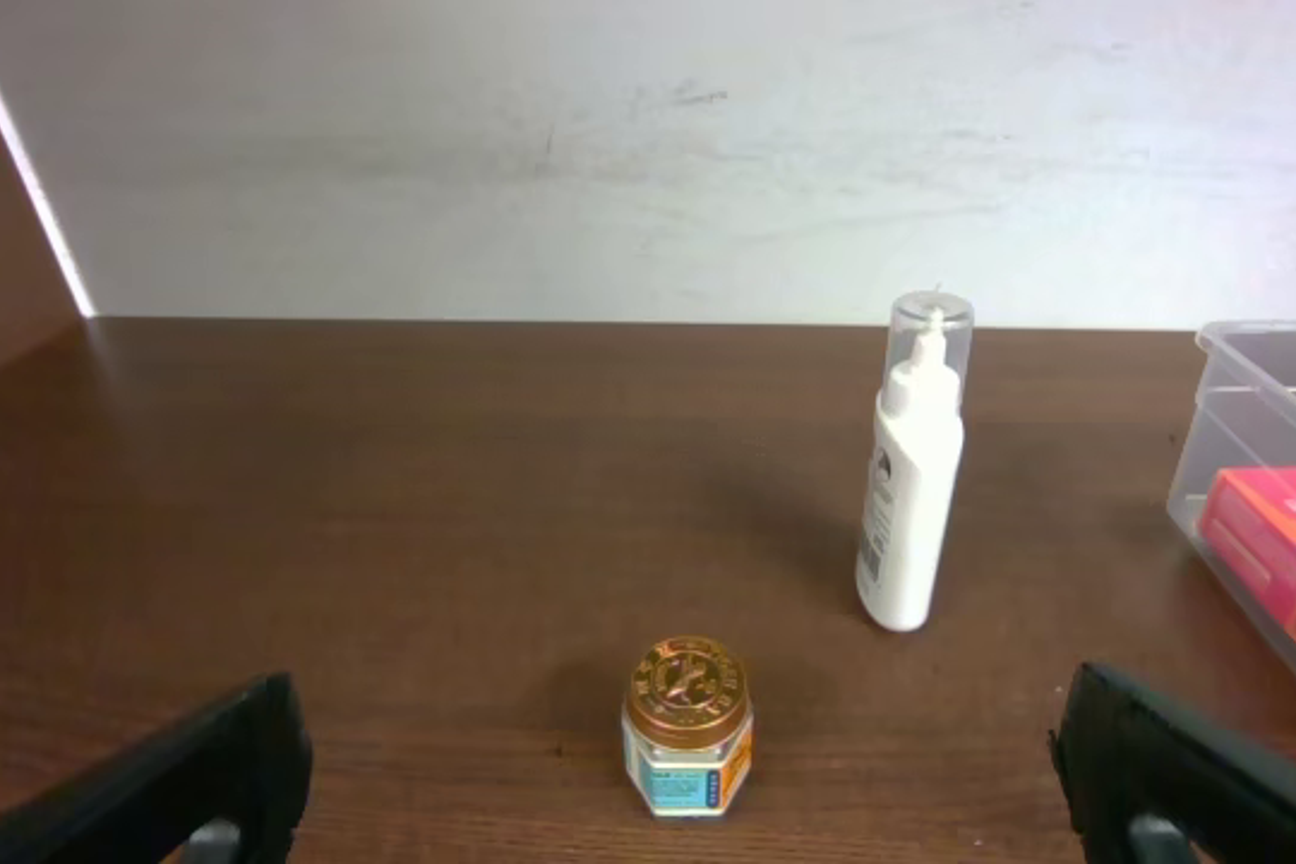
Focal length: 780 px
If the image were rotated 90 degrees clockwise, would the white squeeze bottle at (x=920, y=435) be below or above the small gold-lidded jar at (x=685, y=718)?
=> below
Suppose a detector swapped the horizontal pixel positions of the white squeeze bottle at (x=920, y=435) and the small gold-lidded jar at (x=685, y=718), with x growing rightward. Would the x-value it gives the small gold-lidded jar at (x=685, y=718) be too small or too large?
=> too large
